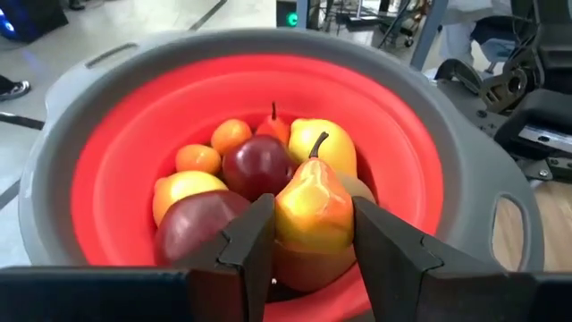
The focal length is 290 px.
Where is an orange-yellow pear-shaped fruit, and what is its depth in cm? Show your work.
Location: (315, 207)
Opposite edges: (279, 193), (348, 193)
Size in pixels = 348 − 279 = 69 px
Physical size ≈ 2.4 cm
Depth = focal length × physical size ÷ size in pixels = 290 × 2.4 ÷ 69 = 10.1 cm
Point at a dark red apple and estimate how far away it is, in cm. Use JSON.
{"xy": [259, 164], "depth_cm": 16.3}
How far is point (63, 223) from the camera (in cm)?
11.0
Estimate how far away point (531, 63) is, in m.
0.313
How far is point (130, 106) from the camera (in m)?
0.165
